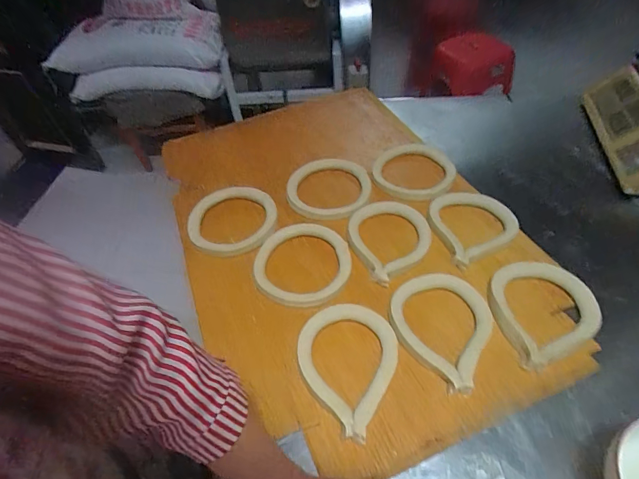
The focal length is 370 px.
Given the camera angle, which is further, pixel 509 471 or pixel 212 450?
pixel 509 471

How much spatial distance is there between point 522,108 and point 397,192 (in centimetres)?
55.6

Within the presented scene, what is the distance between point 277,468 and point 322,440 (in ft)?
0.294

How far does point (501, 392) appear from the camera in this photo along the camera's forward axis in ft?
1.534

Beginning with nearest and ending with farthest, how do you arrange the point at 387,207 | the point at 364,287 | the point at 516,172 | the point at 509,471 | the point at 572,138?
the point at 509,471, the point at 364,287, the point at 387,207, the point at 572,138, the point at 516,172

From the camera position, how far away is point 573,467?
0.418 m

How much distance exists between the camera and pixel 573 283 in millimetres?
542

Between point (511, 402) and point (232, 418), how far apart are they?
0.344 metres

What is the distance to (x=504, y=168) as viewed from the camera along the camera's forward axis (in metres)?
1.125

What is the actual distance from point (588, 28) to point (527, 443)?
906mm

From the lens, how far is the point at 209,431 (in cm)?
31.0

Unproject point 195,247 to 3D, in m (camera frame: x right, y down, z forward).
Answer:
(-0.214, 0.014, 0.645)

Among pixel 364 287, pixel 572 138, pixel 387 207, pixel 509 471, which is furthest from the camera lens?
pixel 572 138

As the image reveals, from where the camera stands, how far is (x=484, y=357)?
49.2 centimetres

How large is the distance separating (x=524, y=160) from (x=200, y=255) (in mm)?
966

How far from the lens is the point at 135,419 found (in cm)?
29.1

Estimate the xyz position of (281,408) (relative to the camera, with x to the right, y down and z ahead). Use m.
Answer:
(-0.049, 0.217, 0.481)

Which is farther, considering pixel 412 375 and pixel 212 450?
pixel 412 375

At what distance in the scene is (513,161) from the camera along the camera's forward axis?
110.7 cm

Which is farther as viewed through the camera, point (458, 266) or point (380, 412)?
point (458, 266)

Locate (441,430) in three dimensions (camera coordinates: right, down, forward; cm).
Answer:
(14.5, 22.7, 44.5)

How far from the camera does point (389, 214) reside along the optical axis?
2.187ft

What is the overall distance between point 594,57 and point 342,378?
991 millimetres
